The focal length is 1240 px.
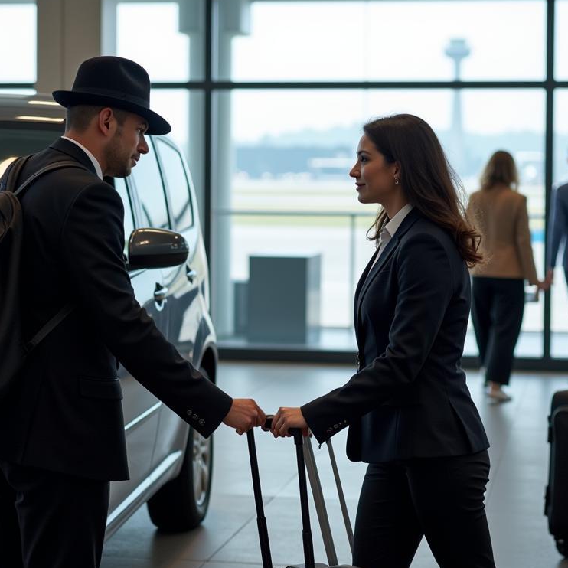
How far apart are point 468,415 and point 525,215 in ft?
21.6

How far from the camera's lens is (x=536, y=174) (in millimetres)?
11748

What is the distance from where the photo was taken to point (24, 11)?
12.5 metres

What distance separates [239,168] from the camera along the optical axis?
12242 mm

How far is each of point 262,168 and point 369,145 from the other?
9100mm

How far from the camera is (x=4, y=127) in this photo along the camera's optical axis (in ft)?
14.8

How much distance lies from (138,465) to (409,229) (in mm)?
1790

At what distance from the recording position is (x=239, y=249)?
12.3 m

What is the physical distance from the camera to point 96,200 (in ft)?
8.88

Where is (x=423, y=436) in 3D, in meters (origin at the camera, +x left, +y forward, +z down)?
(-0.33, 2.94, 0.36)

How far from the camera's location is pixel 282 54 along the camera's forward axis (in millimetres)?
12119

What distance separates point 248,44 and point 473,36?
218 cm

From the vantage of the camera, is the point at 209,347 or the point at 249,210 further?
the point at 249,210

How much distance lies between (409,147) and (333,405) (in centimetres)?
68

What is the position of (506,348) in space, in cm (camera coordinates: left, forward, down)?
(-171, 955, 50)

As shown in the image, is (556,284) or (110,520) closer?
(110,520)

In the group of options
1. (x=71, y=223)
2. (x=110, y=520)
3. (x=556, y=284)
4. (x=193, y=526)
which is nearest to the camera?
(x=71, y=223)

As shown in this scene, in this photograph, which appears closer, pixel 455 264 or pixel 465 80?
pixel 455 264

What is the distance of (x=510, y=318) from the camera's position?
31.2ft

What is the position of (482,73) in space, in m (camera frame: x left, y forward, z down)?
(-1.88, 11.76, -2.00)

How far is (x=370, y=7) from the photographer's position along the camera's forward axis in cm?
1195

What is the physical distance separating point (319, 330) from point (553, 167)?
107 inches

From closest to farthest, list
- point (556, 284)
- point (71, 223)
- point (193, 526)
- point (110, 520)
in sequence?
point (71, 223) < point (110, 520) < point (193, 526) < point (556, 284)
